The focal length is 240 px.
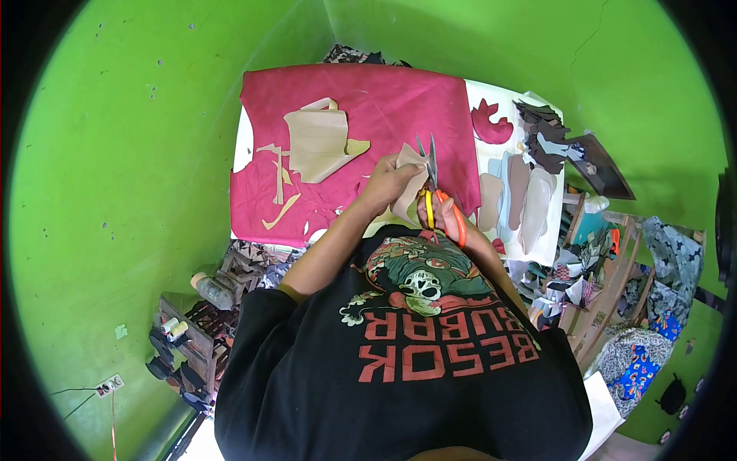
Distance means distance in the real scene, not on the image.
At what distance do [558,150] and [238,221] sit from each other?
3.673 feet

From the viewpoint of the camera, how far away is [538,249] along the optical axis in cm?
69.5

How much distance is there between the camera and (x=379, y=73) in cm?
64.0

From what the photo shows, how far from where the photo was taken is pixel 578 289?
76.8cm

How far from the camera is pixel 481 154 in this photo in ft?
2.186

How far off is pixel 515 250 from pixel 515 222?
97mm

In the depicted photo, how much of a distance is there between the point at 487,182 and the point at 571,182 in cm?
136.7

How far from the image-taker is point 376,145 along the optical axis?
671 mm

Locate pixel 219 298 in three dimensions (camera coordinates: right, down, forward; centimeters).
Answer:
(-79.7, 36.5, 98.6)

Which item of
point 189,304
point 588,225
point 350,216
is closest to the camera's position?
point 350,216

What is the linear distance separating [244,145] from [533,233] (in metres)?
1.019

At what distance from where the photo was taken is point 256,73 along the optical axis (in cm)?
62.9

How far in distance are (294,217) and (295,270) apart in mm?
366

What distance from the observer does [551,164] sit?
626 millimetres

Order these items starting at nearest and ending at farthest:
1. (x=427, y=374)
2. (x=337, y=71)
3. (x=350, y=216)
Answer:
(x=427, y=374) → (x=350, y=216) → (x=337, y=71)

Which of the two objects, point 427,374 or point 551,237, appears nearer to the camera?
point 427,374

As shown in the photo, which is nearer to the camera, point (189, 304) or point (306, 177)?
point (306, 177)

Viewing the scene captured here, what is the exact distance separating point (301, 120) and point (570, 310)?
1.365m

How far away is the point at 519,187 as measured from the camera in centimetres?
67.4

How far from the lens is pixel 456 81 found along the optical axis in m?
0.639

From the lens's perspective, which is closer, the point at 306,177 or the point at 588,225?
the point at 306,177

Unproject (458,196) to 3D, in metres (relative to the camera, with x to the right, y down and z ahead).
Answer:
(0.248, -0.092, 0.667)

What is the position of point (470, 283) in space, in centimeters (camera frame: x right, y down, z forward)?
(12.1, 7.0, 27.6)
